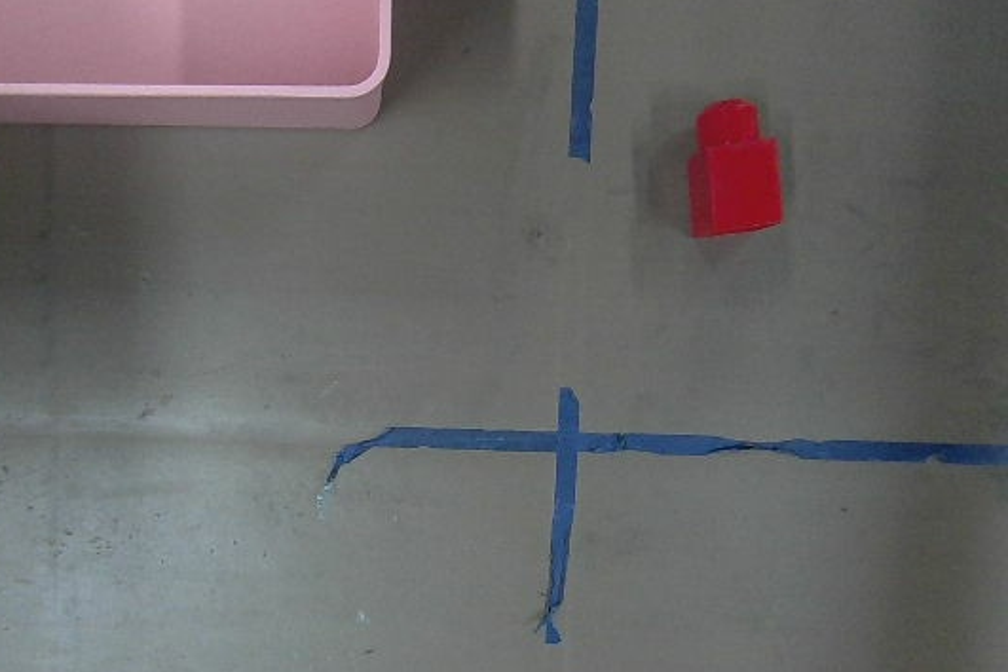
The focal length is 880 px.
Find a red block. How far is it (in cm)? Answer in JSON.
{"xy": [737, 171], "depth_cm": 38.5}
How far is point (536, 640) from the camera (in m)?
0.44
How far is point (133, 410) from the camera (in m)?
0.43
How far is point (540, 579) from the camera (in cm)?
43.8
